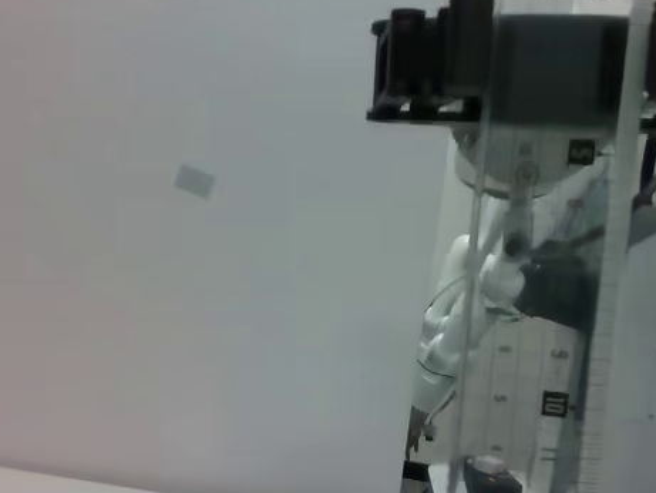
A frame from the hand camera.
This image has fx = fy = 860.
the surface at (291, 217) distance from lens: 709mm
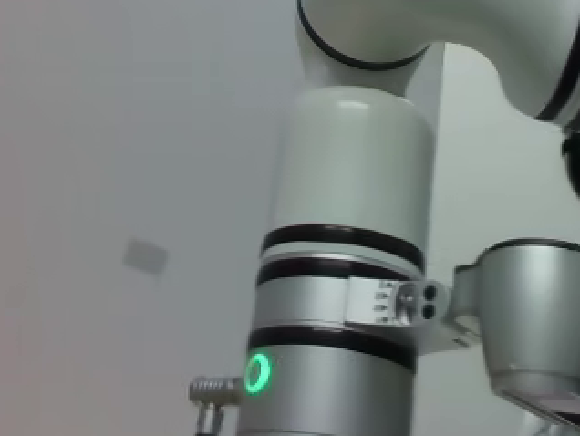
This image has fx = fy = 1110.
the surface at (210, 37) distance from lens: 825mm
